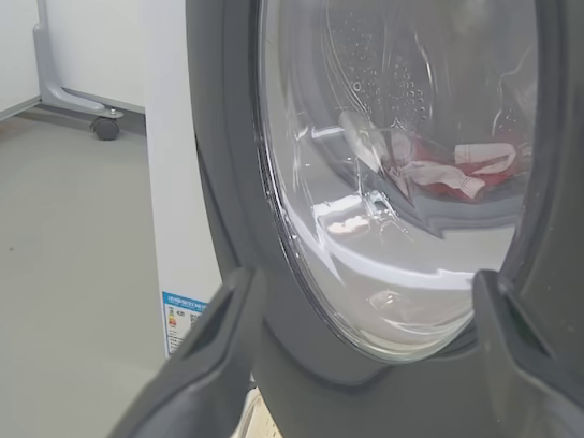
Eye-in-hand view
The z-distance from the camera to the point at <146, 241> is 37 in.
The z-distance from the camera to the point at <119, 212> is 40 in.
The z-distance from the camera to the point at <19, 166> is 45 in.
The z-distance from the camera to the point at <19, 54> is 45 in.
The z-distance from the camera to the point at <103, 334> is 30 in.
The z-distance from the camera to the point at <140, 213> is 40 in.
